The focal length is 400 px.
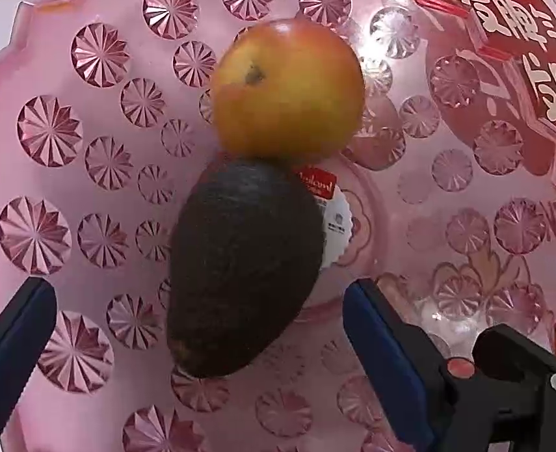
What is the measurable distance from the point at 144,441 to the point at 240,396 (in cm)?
4.3

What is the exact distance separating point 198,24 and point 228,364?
0.510 feet

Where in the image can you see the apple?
(289, 90)

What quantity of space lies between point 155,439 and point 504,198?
0.619ft

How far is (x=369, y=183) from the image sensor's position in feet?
0.690

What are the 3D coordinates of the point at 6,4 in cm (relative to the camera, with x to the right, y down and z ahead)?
(-17.8, -14.9, 19.3)

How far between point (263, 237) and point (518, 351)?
0.285ft

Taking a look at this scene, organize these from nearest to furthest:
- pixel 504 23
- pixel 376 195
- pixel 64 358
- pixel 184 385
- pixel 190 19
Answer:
pixel 64 358
pixel 184 385
pixel 190 19
pixel 376 195
pixel 504 23

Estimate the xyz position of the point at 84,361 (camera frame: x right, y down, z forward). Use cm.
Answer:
(-6.0, 4.6, 11.4)

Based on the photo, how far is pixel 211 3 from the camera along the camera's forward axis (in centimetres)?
17.6

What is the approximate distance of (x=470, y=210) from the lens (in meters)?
0.193

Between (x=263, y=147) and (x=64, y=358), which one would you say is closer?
(x=64, y=358)

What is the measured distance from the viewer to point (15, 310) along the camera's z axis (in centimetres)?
8.2

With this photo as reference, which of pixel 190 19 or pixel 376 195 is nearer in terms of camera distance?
pixel 190 19

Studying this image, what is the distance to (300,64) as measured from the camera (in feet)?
0.441

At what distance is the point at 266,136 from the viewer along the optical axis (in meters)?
0.145

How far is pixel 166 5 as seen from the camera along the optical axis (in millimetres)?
164

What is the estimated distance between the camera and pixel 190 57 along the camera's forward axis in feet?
0.590

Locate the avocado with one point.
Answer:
(246, 266)
